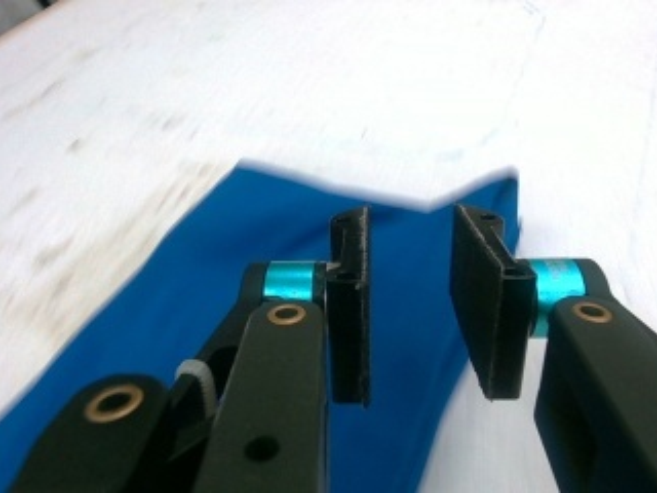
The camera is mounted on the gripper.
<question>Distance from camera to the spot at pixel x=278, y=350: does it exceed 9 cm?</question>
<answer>Nope.</answer>
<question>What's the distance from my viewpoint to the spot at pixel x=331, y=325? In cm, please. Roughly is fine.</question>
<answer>About 9 cm.</answer>
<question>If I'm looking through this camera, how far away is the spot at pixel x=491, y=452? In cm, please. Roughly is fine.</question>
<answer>About 14 cm.</answer>
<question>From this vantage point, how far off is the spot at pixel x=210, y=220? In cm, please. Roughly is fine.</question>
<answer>About 24 cm.</answer>
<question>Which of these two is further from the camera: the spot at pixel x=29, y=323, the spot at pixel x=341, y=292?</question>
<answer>The spot at pixel x=29, y=323.</answer>
